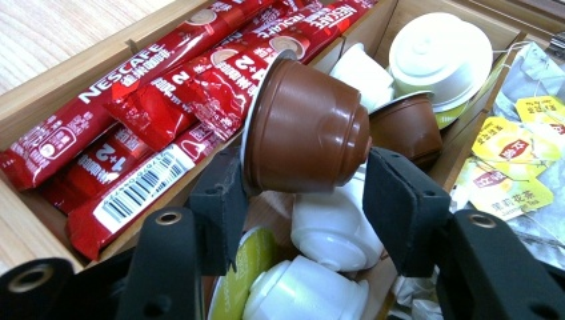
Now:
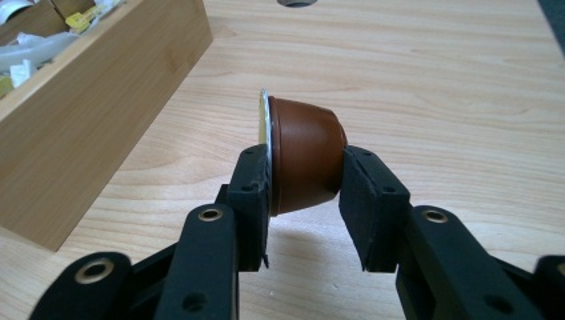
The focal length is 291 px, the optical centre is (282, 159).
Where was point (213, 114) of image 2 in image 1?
out of view
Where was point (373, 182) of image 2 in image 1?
on the gripper
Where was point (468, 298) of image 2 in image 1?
on the gripper
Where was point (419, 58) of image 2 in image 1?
out of view
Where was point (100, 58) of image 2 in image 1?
out of view
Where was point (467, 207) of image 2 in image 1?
out of view
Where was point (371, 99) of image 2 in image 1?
out of view
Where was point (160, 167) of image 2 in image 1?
out of view
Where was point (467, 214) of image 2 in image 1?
out of view
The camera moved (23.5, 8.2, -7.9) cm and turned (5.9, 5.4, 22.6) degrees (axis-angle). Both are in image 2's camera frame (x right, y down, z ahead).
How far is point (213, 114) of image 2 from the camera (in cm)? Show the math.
Same point in image 1: out of view, so can't triangulate
Estimated depth ≈ 23.1 cm
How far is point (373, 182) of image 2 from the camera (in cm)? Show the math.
Same point in image 1: it moves with the camera, so can't triangulate
Estimated depth ≈ 7.2 cm
